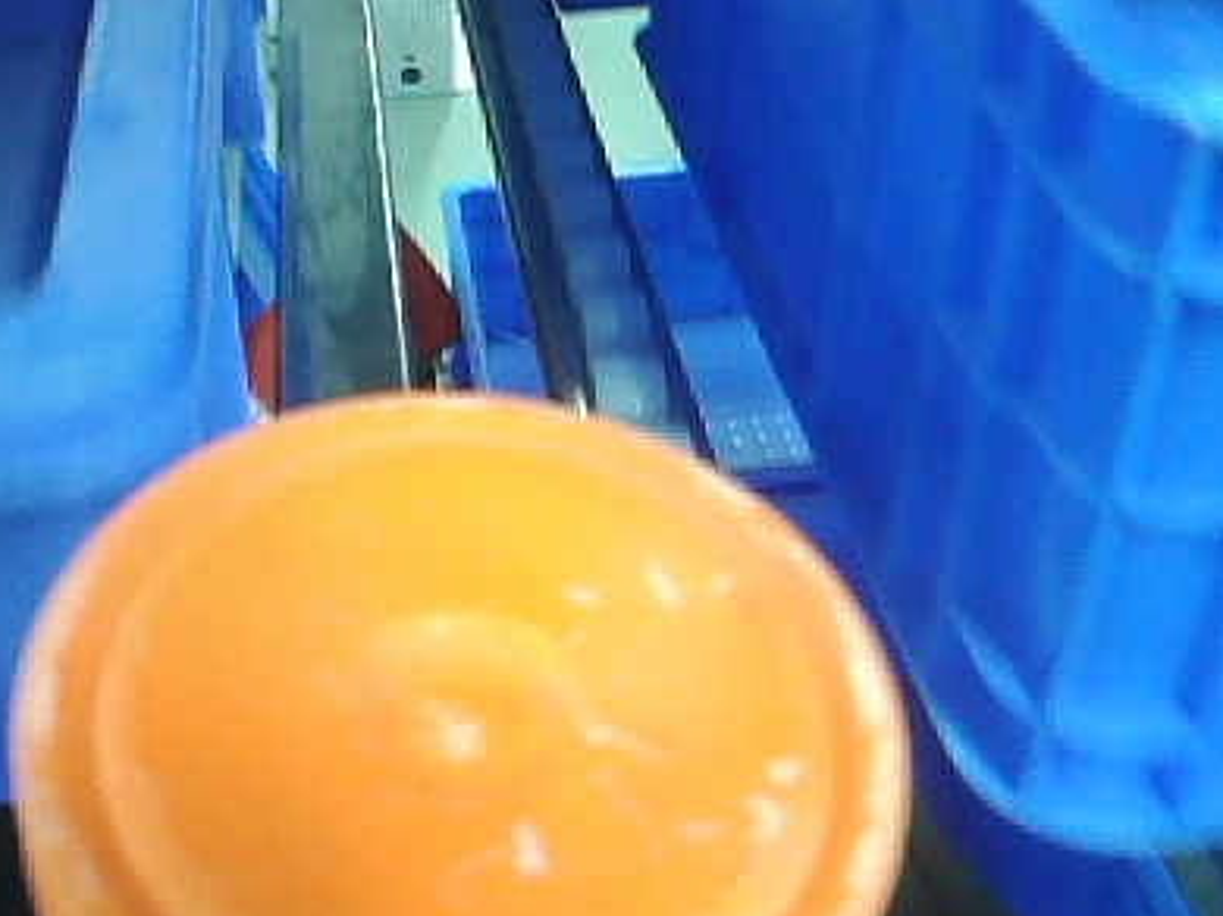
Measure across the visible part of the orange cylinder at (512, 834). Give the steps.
Actual span ≈ 4.4 cm
Edges: (20, 834), (907, 834)
Span in the image = 907 - 20 = 887 px
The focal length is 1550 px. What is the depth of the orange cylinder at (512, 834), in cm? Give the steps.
Distance from the camera = focal length · actual span / span in the image = 1550 · 4.4 / 887 = 7.7 cm
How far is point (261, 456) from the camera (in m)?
0.089
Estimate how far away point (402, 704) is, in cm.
7.8
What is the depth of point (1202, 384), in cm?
24.9
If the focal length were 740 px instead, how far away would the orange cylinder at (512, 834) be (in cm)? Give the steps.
Distance from the camera = focal length · actual span / span in the image = 740 · 4.4 / 887 = 3.7 cm
